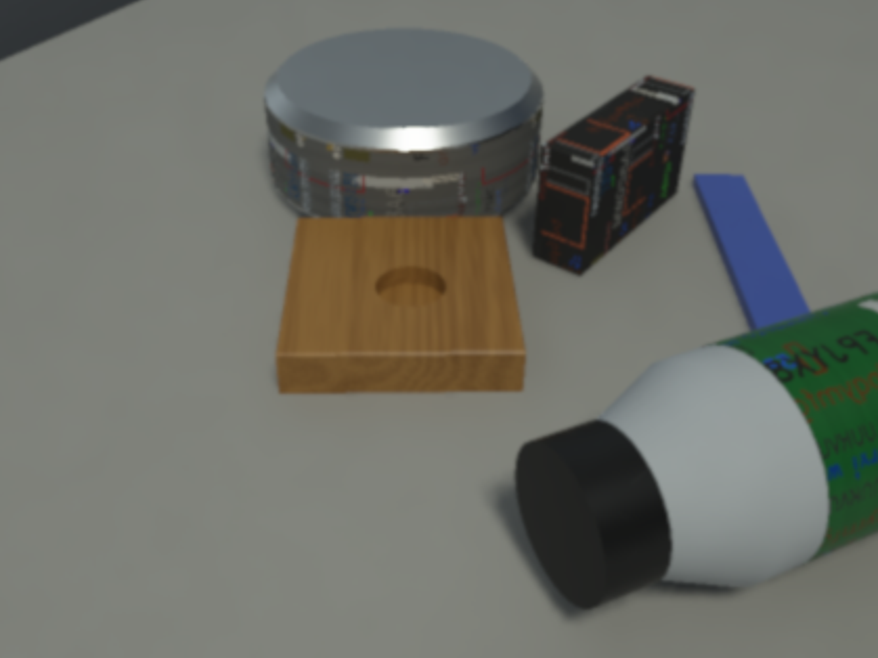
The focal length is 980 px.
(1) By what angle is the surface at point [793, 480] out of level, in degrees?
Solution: 54
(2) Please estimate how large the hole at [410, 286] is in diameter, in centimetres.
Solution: 1.8
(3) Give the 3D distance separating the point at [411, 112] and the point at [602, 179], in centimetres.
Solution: 5.7
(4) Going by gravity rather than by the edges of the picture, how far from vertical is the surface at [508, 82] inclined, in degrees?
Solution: 90
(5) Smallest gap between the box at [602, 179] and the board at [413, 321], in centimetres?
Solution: 0.8
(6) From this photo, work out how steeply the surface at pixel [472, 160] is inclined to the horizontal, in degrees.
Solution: 90
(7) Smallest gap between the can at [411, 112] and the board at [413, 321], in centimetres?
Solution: 0.3
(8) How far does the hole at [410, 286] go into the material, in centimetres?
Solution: 0.5
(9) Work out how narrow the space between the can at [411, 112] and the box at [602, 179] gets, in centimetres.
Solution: 1.6
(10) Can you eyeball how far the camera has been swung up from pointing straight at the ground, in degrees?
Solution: 53
